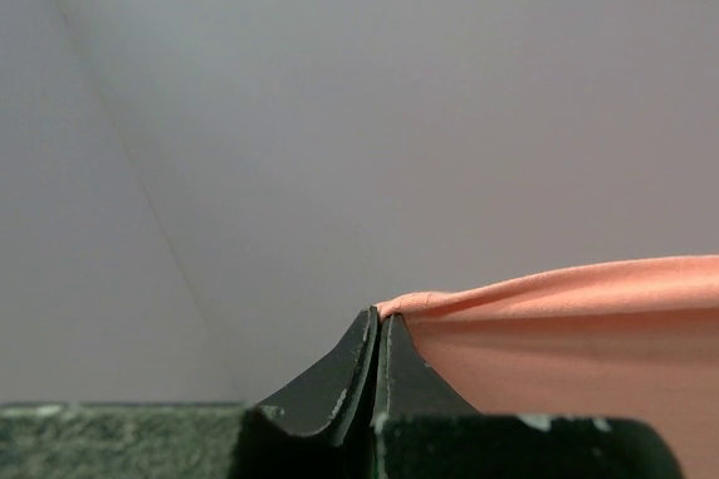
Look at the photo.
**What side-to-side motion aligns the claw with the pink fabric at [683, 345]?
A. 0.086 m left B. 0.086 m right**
B

